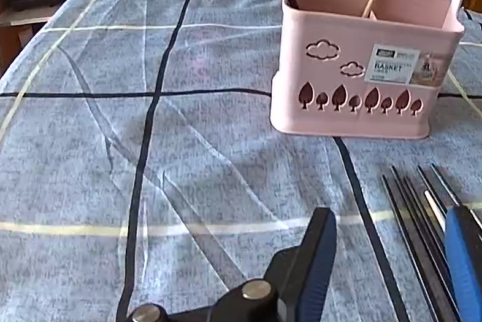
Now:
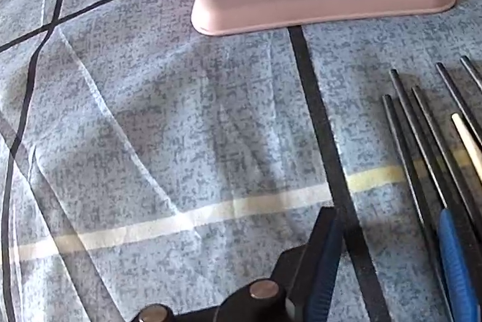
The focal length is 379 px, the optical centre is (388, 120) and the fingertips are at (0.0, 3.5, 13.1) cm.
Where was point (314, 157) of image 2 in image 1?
[353, 203]
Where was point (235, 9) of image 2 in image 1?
[304, 120]
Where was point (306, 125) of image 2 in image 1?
[349, 187]
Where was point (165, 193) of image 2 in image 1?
[269, 210]
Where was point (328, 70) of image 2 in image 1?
[359, 162]
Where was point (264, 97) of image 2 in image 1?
[325, 171]
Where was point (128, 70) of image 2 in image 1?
[233, 141]
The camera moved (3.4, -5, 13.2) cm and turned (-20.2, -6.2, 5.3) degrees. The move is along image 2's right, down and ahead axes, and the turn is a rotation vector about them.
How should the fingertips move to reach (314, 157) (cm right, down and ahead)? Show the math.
In image 1: (353, 203)
Lens distortion: small
Without the rotation = (353, 203) rotated by (20.2, 6.2, -5.3) degrees = (396, 69)
Parallax in y = 69 - 157 = -88 px
Pixels from centre = 69 - 120 = -51 px
Depth = (focal length * move down - pixels from centre * move ahead) / parallax = (379 * (-5) - (-51) * 13.2) / (-88) = (-1895 - (-673.2)) / (-88) = -1221.8 / (-88) = 13.9 cm
Right of the camera = (x - centre x) * depth / focal length = (314 - 388) * 13.9 / 379 = -2.7 cm
Down from the camera = (y - centre y) * depth / focal length = (157 - 120) * 13.9 / 379 = 1.4 cm
Offset = (right, down, depth) - fingertips = (-2.7, 1.4, 13.9) - (0.0, 3.5, 13.1) = (-2.7, -2.1, 0.8) cm
Between the fingers? maybe
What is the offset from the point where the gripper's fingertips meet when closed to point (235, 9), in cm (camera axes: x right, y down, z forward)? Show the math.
In image 1: (304, 120)
Lens distortion: too large to triangulate
Estimated depth: about 17.1 cm
Right of the camera: about -7.6 cm
Down from the camera: about -5.5 cm
Offset = (right, down, depth) - fingertips = (-7.6, -5.5, 17.1) - (0.0, 3.5, 13.1) = (-7.6, -9.0, 4.0) cm
Between the fingers? no
